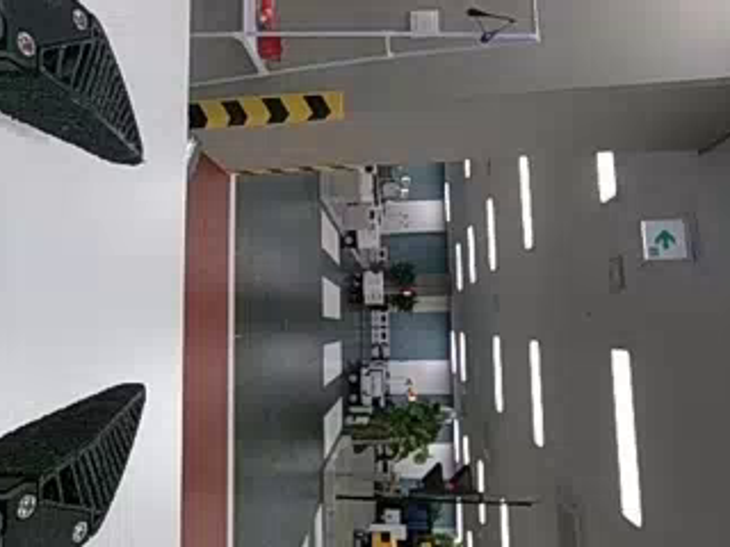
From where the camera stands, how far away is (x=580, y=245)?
4.758m

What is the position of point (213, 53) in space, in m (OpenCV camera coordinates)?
(-0.687, -0.994, 2.182)

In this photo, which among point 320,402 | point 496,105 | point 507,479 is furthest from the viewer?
point 507,479

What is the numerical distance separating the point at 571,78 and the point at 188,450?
2420 millimetres

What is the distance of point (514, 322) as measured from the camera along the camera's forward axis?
7593mm

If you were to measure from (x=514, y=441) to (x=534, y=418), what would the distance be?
1366 mm

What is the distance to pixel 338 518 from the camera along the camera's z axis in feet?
22.893

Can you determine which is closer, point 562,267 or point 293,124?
point 293,124

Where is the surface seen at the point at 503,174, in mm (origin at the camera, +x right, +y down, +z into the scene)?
(2190, -1590, 8066)

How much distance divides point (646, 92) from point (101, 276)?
235.7 centimetres

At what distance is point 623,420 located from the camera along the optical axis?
3.822m

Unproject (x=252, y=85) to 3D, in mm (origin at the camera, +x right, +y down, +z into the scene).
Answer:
(-503, -834, 2158)

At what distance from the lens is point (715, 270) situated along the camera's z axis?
274.2cm

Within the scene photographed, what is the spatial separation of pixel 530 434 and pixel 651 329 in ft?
12.096

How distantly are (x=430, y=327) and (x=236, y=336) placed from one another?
9600mm

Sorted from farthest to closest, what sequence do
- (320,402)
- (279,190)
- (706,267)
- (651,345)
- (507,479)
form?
(507,479)
(320,402)
(279,190)
(651,345)
(706,267)

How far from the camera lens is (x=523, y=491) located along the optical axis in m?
7.113

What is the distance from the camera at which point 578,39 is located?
2080 mm

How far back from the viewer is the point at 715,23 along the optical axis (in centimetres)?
204.7

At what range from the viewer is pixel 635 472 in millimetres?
3707

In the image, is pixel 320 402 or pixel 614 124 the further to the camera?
pixel 320 402

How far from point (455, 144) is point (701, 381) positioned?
6.355 ft

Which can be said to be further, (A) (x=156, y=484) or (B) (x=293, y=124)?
(B) (x=293, y=124)
